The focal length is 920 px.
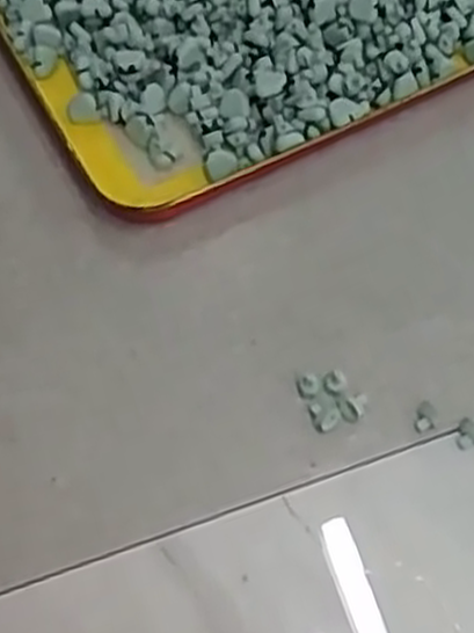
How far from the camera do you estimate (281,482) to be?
0.952 ft

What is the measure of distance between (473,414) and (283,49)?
15.7cm

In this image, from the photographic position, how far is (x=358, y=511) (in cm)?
28.5

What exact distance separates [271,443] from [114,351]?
61mm

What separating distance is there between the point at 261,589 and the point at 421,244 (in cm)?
13.0

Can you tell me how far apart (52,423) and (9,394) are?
0.71 inches

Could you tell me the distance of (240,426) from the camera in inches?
11.71

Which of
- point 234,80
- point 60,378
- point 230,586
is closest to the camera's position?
point 230,586

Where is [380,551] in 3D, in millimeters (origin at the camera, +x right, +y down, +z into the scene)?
(43, 70, 279)

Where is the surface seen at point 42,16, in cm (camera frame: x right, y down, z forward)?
(-7.8, -12.0, 36.4)

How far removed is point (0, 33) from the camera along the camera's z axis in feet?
1.20

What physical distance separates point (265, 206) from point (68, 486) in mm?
121

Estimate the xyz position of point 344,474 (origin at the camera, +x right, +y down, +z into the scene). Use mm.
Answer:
(34, 50, 292)

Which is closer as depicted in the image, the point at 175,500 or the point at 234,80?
the point at 175,500

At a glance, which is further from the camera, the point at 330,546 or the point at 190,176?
the point at 190,176

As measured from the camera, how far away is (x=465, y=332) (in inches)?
12.22

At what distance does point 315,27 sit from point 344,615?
21.5cm

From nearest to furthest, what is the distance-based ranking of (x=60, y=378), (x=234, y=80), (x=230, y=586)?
1. (x=230, y=586)
2. (x=60, y=378)
3. (x=234, y=80)

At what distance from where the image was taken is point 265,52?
351 mm

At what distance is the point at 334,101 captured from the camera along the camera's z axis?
33.1 cm

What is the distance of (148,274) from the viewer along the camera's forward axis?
0.33 m

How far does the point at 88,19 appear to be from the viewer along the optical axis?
0.36m

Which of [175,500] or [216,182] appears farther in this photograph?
[216,182]
